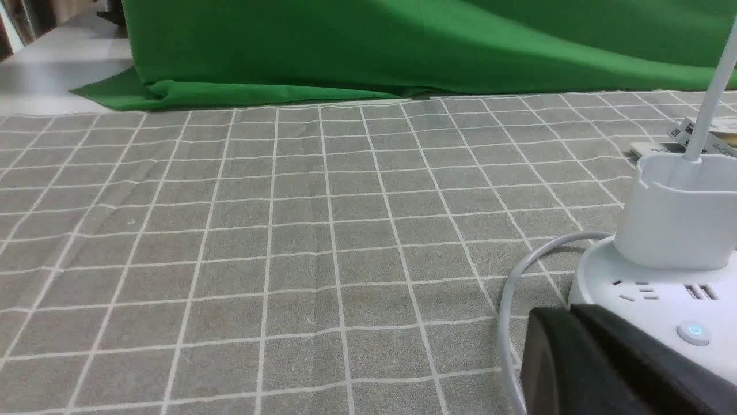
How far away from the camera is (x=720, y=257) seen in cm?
31.8

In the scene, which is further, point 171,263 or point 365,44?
point 365,44

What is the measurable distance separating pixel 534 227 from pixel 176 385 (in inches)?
11.11

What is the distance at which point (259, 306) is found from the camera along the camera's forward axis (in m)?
0.350

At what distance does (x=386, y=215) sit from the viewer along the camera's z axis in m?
0.432

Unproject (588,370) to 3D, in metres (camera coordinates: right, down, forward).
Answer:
(0.038, 0.028, 0.092)

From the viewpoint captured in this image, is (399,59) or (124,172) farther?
(399,59)

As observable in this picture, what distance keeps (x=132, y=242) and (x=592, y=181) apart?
0.394 meters

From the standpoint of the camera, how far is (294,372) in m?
0.305

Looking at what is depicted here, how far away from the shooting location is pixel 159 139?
0.550 metres

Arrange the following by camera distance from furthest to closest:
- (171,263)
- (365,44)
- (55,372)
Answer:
(365,44)
(171,263)
(55,372)

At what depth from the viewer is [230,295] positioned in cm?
35.7

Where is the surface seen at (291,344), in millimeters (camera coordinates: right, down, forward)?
(-49, 81, 322)

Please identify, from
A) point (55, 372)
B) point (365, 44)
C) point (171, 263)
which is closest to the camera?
point (55, 372)

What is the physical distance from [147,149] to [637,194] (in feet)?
1.477

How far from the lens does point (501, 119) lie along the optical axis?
57.6 centimetres

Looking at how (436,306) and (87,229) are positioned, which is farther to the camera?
(87,229)

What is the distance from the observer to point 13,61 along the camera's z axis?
76.2 cm

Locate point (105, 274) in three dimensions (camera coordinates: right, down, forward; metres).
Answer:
(-0.192, 0.043, 0.378)

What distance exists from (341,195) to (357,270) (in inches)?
3.98

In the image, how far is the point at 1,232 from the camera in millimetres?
421

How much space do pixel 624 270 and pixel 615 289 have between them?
0.069 feet

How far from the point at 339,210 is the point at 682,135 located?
1.040 feet
